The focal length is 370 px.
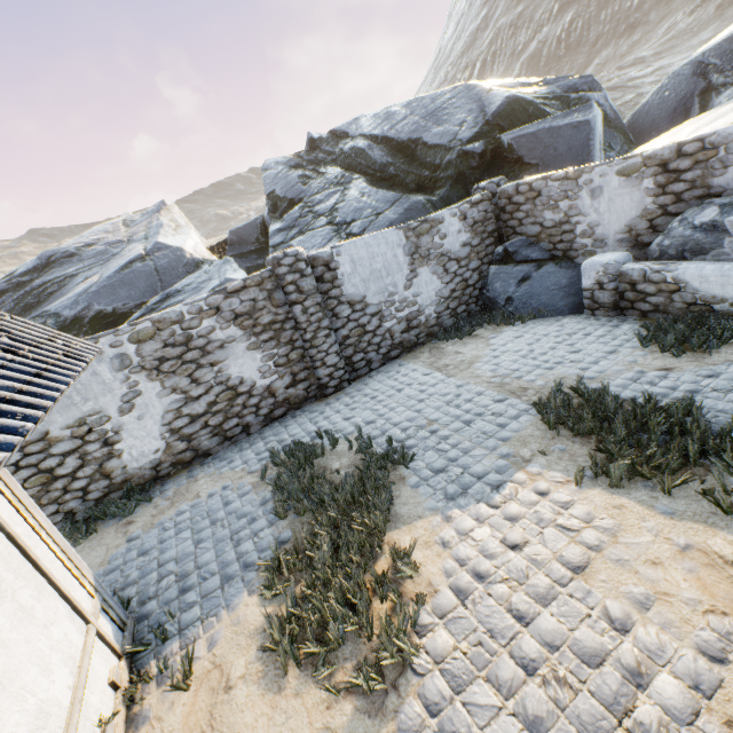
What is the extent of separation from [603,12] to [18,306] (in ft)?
272

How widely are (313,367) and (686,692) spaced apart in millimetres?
6924

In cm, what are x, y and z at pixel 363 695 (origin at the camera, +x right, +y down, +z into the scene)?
(-2, 267, 297)

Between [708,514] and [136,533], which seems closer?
[708,514]

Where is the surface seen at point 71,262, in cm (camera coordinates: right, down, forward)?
(-1329, -467, 1652)

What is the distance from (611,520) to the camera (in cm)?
368

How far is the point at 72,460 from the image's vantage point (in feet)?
21.0

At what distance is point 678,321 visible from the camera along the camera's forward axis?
6457 millimetres

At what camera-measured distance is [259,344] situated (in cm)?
751

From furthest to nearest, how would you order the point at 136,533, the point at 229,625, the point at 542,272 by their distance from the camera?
the point at 542,272 > the point at 136,533 > the point at 229,625

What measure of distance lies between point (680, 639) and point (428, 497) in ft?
8.27

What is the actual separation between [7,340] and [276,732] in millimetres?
3766

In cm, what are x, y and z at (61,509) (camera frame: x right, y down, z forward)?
(-537, 251, 645)

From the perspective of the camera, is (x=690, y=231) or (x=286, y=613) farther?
(x=690, y=231)

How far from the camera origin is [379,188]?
13.6 metres

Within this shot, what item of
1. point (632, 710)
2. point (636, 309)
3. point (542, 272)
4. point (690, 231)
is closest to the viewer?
point (632, 710)

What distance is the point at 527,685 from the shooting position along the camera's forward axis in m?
2.72

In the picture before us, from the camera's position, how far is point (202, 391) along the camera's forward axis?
23.5 feet

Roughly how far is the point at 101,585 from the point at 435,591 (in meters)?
3.62

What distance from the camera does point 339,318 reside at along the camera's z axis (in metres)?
8.22

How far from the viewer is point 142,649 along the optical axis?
3885 millimetres

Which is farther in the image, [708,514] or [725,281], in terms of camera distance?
[725,281]

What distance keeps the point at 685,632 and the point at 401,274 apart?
7502 millimetres
